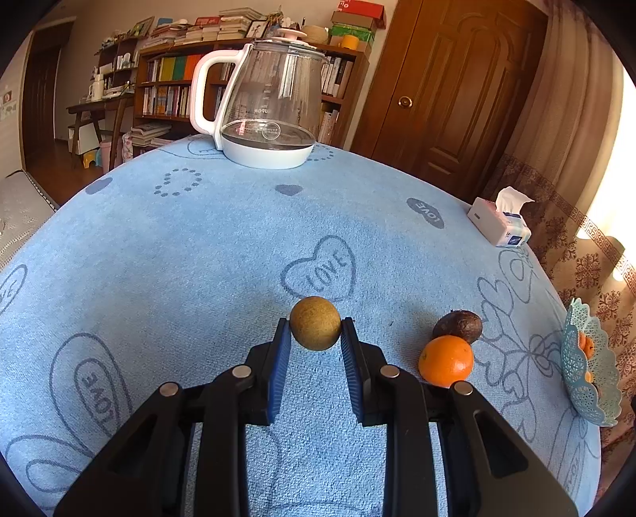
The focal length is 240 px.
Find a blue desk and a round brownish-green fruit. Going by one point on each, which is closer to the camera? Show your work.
Blue desk: pixel (179, 259), depth ≈ 16.7 cm
Round brownish-green fruit: pixel (315, 322), depth ≈ 11.1 cm
Compare the depths: 11.1 < 16.7
Closer to the camera: round brownish-green fruit
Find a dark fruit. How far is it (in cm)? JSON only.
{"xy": [458, 325], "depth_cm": 15.1}
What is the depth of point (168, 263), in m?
0.16
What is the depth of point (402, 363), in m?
0.15
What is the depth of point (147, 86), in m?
1.13
